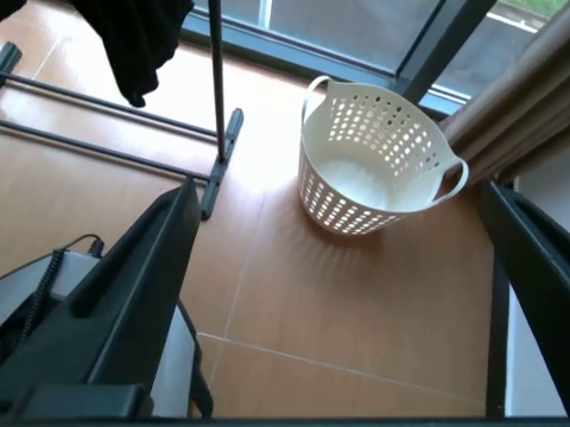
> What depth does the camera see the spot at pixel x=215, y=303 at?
It's roughly 1092 mm from the lens.
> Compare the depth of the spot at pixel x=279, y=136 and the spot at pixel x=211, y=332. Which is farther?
The spot at pixel x=279, y=136 is more distant.
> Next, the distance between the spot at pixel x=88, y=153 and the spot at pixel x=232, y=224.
The distance is about 486 mm.
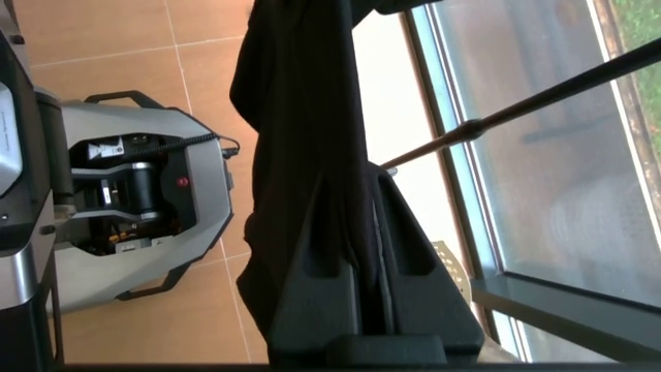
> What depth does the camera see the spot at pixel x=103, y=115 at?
It's roughly 938 mm from the lens.
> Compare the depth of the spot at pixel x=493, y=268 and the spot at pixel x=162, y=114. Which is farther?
The spot at pixel x=493, y=268 is more distant.
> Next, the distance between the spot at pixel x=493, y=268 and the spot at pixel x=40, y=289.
The distance is about 1414 mm.
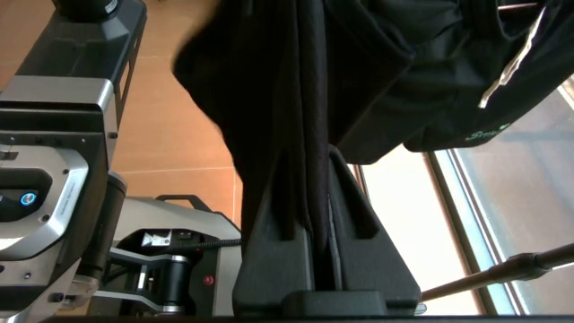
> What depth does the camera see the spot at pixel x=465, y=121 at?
It's roughly 618 mm from the lens.
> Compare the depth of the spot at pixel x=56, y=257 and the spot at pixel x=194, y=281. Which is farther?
The spot at pixel x=194, y=281 is more distant.
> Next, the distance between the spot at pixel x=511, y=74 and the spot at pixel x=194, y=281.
The distance is about 932 mm.
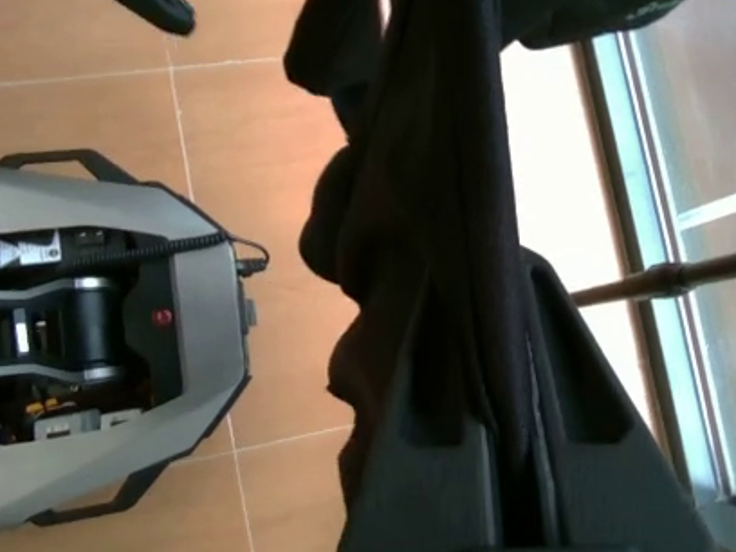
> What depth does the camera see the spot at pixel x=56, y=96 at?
It's roughly 1240 mm from the lens.
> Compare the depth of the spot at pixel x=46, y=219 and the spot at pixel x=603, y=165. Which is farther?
The spot at pixel x=603, y=165 is more distant.
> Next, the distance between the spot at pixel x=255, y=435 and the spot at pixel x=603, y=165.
The distance is about 995 mm.
